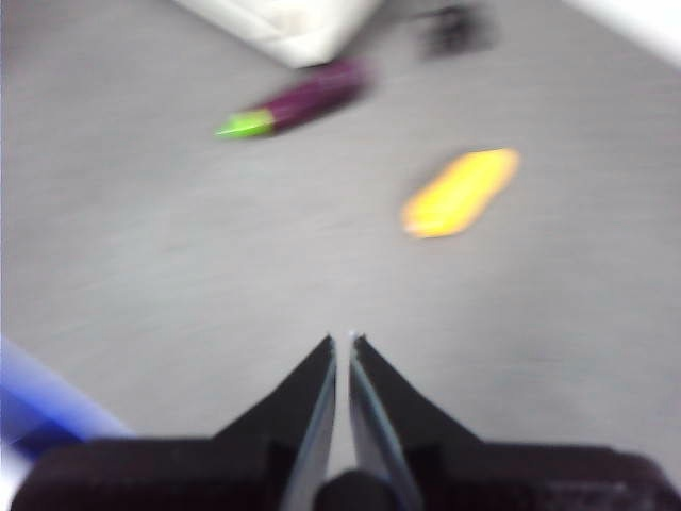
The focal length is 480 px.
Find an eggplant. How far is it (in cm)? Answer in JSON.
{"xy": [299, 101], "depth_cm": 49.6}
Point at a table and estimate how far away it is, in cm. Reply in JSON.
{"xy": [161, 245], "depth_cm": 43.8}
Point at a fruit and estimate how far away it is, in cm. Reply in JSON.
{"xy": [460, 192], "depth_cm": 47.8}
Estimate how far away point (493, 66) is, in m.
0.618
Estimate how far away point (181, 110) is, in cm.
50.1
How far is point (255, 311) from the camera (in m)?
0.430
